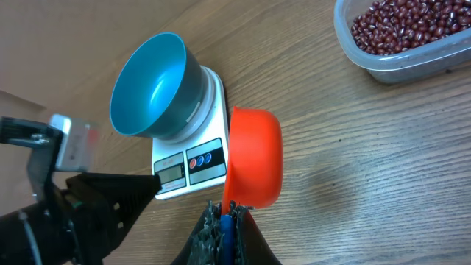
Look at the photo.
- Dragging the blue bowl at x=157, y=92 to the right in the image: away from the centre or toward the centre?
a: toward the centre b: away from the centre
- a
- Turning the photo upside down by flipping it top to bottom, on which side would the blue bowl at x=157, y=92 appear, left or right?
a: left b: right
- a
